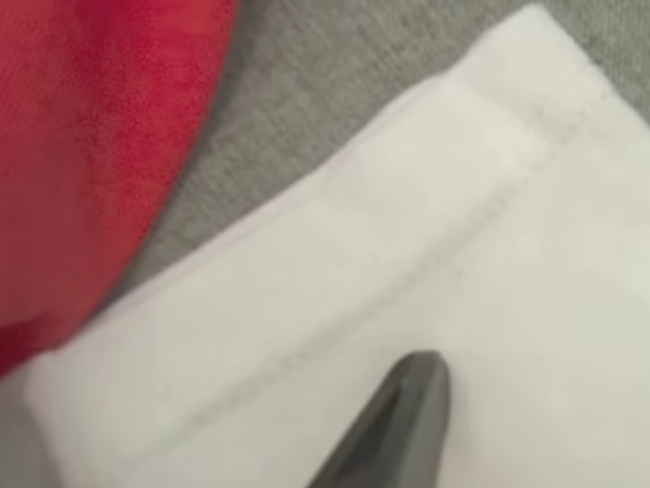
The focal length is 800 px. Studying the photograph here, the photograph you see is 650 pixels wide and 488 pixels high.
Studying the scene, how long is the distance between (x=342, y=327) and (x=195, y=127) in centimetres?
4.0

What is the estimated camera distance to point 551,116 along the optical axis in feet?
0.413

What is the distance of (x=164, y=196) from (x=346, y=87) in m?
0.033

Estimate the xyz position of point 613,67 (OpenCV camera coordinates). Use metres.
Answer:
(0.046, -0.030, 0.127)

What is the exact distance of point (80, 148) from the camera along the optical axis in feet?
0.442

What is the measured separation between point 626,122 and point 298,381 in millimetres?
64

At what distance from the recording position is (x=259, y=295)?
4.89 inches

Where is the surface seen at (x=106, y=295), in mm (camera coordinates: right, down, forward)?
(-31, 8, 130)

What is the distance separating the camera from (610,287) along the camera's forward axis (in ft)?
0.370

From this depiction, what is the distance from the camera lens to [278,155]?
0.133 meters

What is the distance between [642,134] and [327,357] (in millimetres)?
59

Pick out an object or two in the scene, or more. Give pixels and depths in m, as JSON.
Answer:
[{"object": "white corner panel", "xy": [541, 215], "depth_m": 0.120}]

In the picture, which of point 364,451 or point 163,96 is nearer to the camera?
point 364,451

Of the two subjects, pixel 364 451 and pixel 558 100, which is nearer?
pixel 364 451

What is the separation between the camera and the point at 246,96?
0.455 feet

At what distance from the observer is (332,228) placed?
0.413ft

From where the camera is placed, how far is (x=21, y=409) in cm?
12.5
